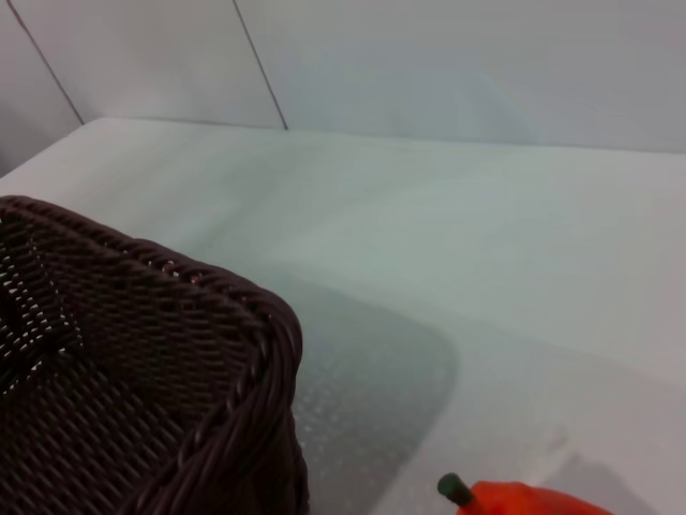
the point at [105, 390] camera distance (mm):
493
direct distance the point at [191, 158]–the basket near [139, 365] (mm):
439
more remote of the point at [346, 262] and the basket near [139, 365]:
point at [346, 262]
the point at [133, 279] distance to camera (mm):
415
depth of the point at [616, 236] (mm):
483
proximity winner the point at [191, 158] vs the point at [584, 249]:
point at [584, 249]
